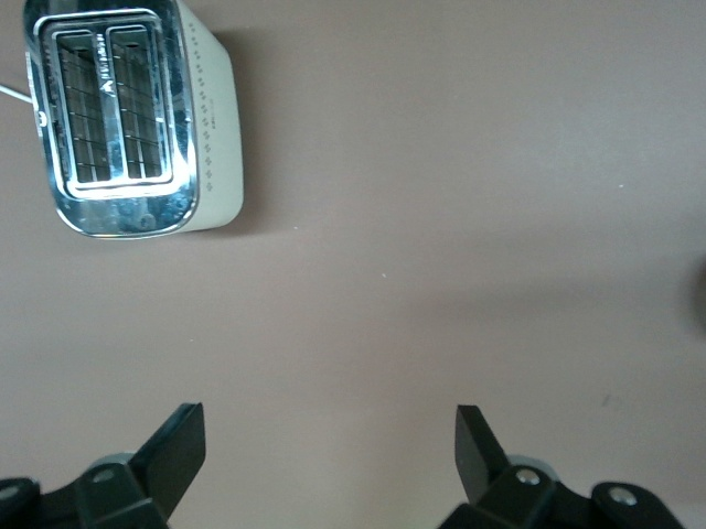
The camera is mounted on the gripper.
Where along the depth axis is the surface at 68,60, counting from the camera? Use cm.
41.8 centimeters from the camera.
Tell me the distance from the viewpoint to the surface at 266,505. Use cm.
65.6 centimeters or so.
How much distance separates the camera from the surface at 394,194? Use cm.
58.8 centimeters, roughly.
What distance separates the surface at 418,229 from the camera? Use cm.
Close to 59.4 centimeters.
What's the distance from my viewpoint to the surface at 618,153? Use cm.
Looks like 57.3 centimeters.
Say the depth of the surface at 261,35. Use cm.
56.6 centimeters from the camera.
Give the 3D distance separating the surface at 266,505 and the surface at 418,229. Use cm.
roughly 48.1 centimeters
